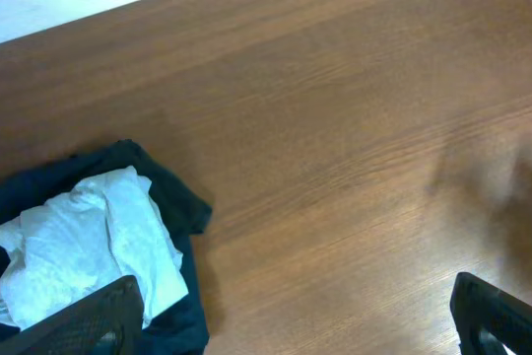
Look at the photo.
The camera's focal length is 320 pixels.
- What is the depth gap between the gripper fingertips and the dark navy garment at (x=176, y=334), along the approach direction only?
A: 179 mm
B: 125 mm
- A
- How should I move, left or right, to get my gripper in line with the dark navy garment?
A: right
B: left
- B
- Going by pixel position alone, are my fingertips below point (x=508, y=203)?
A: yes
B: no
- A
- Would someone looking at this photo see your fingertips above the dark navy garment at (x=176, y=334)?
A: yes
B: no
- A
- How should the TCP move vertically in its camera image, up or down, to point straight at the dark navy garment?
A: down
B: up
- A
